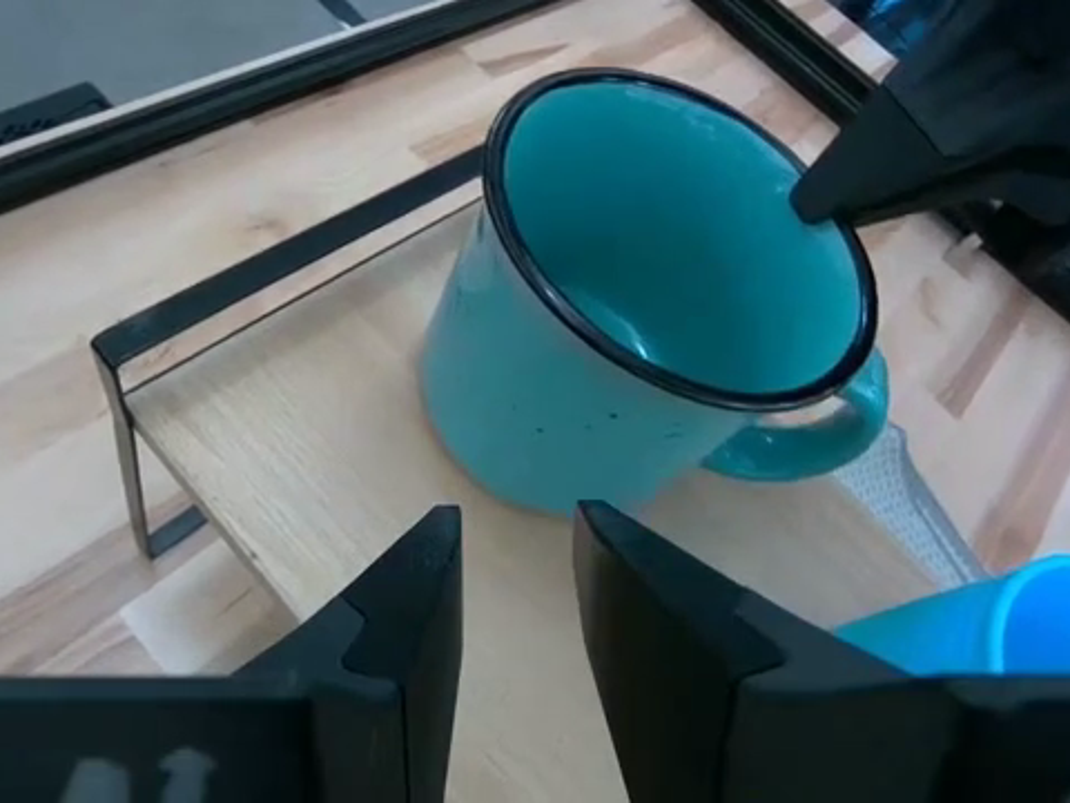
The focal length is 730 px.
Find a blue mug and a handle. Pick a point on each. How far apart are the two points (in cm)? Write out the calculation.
Blue mug: pixel (656, 313), depth ~ 24.5 cm
Handle: pixel (770, 453), depth ~ 23.0 cm
Difference in the image plane ~ 5.7 cm
Depth difference = 24.5 - 23.0 = 1.5 cm
Distance = sqrt(difference in the image plane**2 + depth difference**2) = sqrt(5.7**2 + 1.5**2) = 5.9 cm
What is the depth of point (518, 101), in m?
0.19
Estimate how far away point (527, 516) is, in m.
0.24
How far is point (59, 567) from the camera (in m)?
0.33
